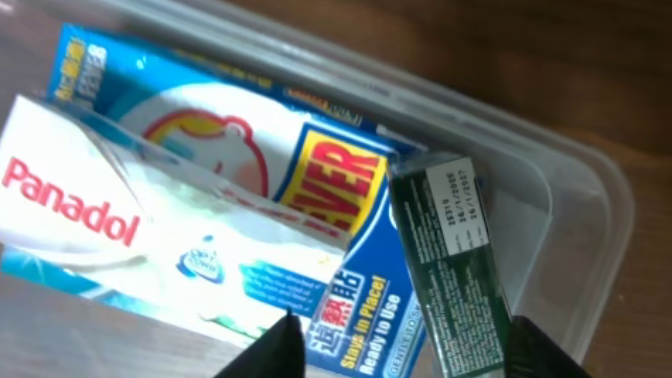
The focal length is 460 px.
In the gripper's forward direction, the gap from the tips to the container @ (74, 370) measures 8.9 centimeters.
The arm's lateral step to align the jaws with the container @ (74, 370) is 16.0 centimeters left.
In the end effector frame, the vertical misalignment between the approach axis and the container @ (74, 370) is 10.1 centimeters down.
